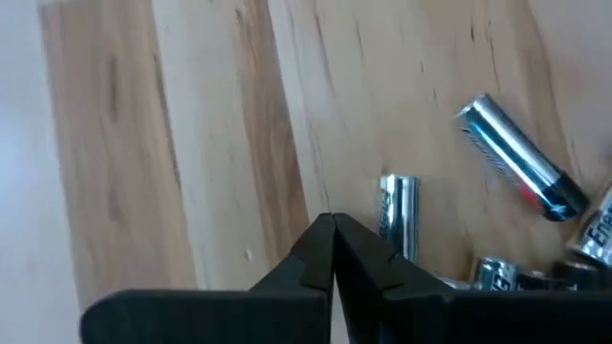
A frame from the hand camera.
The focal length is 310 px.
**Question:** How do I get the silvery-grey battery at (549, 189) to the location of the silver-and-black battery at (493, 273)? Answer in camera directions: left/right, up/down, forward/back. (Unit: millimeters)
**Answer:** 17 left, 27 down and 2 forward

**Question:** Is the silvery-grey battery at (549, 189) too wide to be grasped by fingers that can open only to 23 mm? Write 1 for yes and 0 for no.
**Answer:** 0

